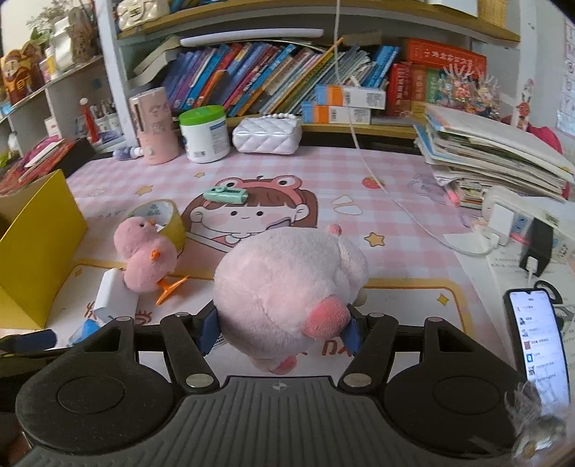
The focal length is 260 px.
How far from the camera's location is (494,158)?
0.285 m

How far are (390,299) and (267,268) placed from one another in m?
0.186

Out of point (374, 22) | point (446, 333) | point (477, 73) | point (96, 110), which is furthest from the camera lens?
point (96, 110)

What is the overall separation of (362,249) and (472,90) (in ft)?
1.565

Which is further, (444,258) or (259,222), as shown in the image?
(259,222)

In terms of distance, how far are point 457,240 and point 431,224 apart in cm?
4.4

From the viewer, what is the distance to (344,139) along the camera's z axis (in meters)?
0.535

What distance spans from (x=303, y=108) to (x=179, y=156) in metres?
0.291

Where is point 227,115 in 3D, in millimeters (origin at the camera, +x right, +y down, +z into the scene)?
(-123, -305, 607)

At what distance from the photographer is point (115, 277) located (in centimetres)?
23.7

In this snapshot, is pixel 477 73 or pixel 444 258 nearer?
pixel 444 258

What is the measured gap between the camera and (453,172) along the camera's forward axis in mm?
339

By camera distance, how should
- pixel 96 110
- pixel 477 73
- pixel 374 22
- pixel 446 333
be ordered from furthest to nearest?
pixel 96 110
pixel 374 22
pixel 477 73
pixel 446 333

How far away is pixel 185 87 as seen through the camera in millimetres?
572

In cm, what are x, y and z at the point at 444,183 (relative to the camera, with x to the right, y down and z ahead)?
(26.0, -8.5, 35.4)

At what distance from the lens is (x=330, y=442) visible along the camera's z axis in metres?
0.038

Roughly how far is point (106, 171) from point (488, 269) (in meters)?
0.780

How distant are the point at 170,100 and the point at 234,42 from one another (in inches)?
8.99

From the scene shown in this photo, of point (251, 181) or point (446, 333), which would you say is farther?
point (251, 181)

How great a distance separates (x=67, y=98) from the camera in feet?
2.151

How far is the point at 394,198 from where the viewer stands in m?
0.377

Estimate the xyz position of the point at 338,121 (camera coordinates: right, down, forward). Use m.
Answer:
(0.129, -0.248, 0.523)

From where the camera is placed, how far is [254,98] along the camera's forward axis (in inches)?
22.62
